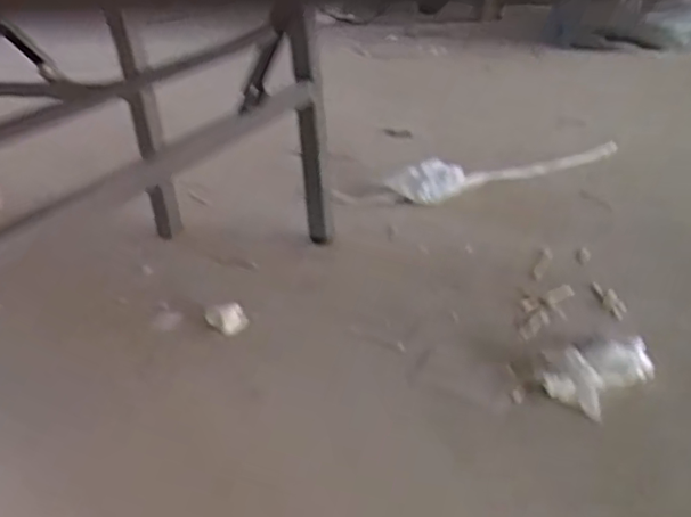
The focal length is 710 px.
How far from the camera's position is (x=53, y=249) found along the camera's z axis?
3.384 ft

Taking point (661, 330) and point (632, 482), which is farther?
point (661, 330)

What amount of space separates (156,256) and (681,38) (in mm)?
2018

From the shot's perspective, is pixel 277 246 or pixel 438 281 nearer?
pixel 438 281

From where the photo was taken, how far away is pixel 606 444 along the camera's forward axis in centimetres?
62.7

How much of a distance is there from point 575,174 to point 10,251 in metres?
0.991

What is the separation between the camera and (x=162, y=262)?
1.085 metres

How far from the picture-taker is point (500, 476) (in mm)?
605

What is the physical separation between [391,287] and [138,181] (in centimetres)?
36.7

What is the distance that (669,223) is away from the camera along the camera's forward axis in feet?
3.218

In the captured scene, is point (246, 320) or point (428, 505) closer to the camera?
point (428, 505)

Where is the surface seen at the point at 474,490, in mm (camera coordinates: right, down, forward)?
(109, 195, 596)

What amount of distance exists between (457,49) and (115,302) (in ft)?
6.694

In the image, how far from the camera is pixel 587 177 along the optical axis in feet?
4.571

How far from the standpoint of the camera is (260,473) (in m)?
0.651

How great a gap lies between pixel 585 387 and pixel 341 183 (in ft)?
2.191

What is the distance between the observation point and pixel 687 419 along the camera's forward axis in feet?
2.146

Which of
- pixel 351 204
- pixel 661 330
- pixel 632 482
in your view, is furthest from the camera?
pixel 351 204

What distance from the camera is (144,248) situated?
111.8cm

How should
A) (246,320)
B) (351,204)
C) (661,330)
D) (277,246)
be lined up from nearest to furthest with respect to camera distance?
(661,330), (246,320), (277,246), (351,204)

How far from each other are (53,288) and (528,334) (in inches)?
25.04

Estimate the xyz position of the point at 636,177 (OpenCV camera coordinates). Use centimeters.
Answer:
(59.3, -16.6, 144.4)

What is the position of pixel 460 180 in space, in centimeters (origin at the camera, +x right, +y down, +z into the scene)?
(19.7, -13.4, 121.9)
